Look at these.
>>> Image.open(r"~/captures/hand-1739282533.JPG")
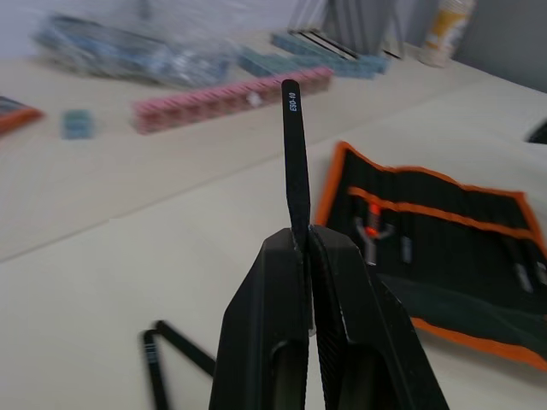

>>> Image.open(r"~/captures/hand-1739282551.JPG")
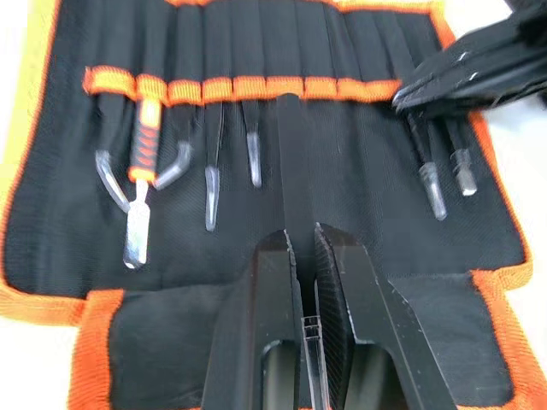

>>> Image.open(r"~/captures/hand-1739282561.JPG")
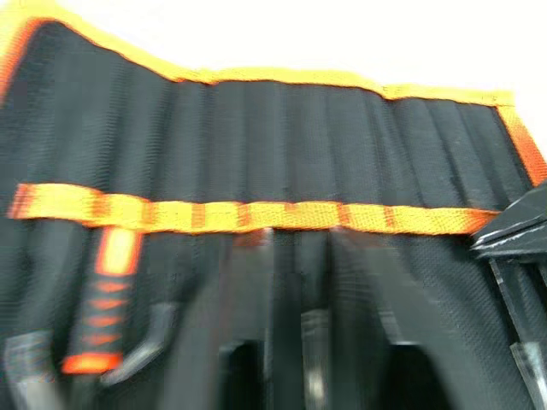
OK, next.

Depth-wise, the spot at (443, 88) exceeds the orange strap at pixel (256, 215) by 0.049 meters.
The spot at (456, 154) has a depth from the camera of 0.131 meters.
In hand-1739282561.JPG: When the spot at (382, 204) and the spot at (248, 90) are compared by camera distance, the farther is the spot at (248, 90).
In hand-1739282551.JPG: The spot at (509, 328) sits 0.121 meters from the camera.
